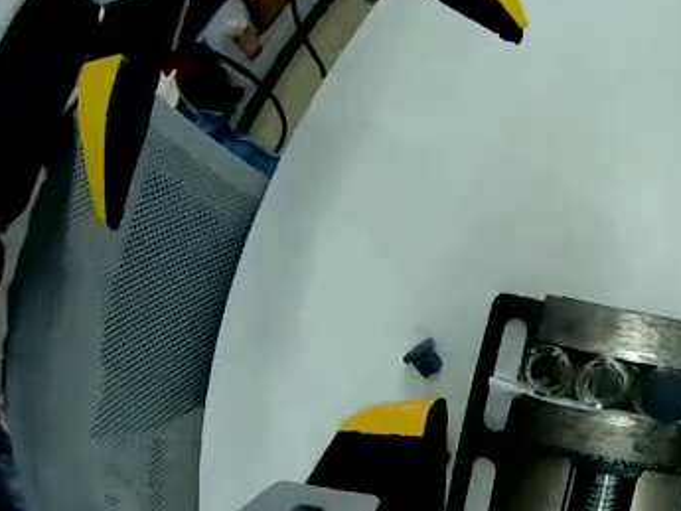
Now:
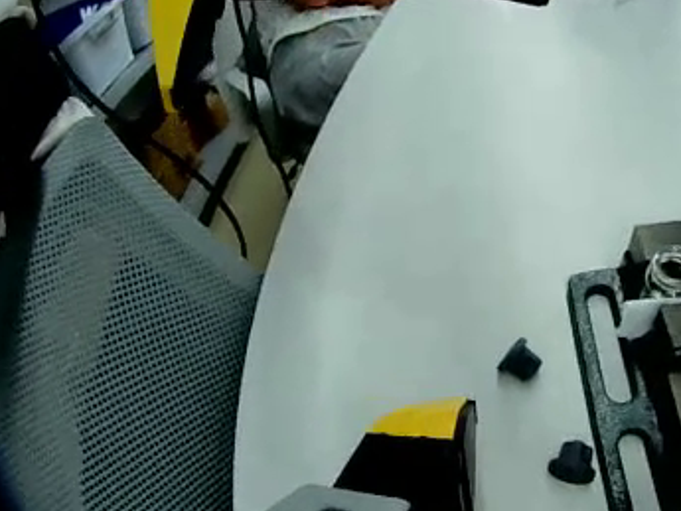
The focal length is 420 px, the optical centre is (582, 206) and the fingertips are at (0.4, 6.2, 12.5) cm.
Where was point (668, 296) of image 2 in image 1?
[530, 391]
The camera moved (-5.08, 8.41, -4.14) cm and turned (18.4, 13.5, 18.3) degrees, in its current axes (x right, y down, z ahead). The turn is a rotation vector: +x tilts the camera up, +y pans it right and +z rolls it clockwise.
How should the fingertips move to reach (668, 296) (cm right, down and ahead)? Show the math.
Same point in image 1: (530, 391)
Lens distortion: large, but it mostly cancels out here
Corrected for the turn = (530, 391) rotated by (-18.4, -13.5, -18.3) degrees = (506, 629)
Parallax in y = 629 − 296 = 333 px
Pixels from centre = 629 − 206 = 423 px
Depth = (focal length × move down − pixels from centre × move ahead) ÷ parallax = (420 × 8.41 − 423 × (-4.14)) ÷ 333 = (3532.2 − (-1751.22)) ÷ 333 = 5283.42 ÷ 333 = 15.9 cm
Right of the camera = (x − centre x) × depth ÷ focal length = (668 − 582) × 15.9 ÷ 420 = 3.3 cm
Down from the camera = (y − centre y) × depth ÷ focal length = (296 − 206) × 15.9 ÷ 420 = 3.4 cm
From the fingertips = (right, down, depth) − fingertips = (3.3, 3.4, 15.9) − (0.4, 6.2, 12.5) = (2.9, -2.8, 3.4) cm
Is that point where the fingertips would close? no
